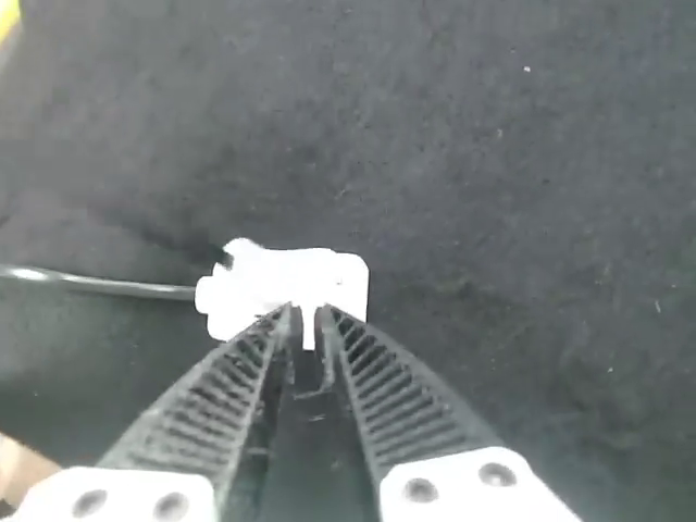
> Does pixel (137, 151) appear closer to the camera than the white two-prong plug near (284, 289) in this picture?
No.
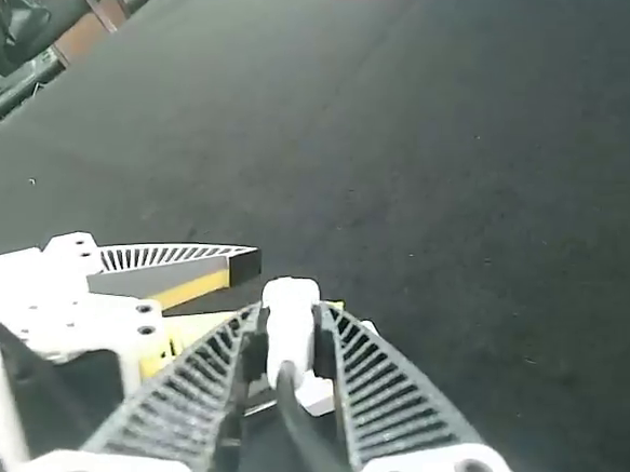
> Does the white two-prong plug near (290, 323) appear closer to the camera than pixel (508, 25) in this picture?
Yes.
